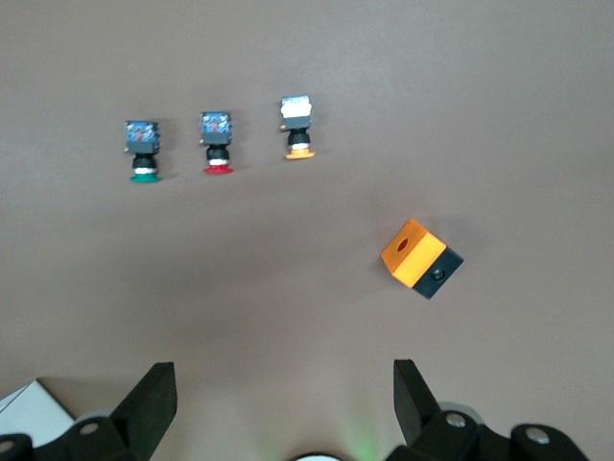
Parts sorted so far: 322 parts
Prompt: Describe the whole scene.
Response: A plain greyish surface holds three small upright-looking parts with coloured ends, one green, one red and one yellow, and an orange and dark block lies off to their right. Black gripper fingers reach in from the bottom edge, and part of a white object shows in the lower left corner.

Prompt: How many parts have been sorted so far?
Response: So far, 322 parts have been sorted.

Prompt: How far do you reckon the point at [297, 124] is from the orange box at [420, 257] in cm? A rough figure will do. Answer in JSON.
Response: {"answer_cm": 23}

Prompt: How far away from the viewer does the surface at [315, 91] sit in cm? A rough figure will do. Answer in JSON.
Response: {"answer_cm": 49}

Prompt: At what distance from the camera does the orange box at [420, 257] appear in cm? A rough figure will do. Answer in JSON.
Response: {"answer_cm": 48}

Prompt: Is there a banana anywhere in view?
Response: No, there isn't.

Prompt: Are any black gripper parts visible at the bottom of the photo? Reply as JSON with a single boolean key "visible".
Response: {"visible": true}

Prompt: What distance is there between the surface at [340, 21] and the surface at [504, 84] in cm? A rough figure will do. Answer in JSON.
Response: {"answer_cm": 23}

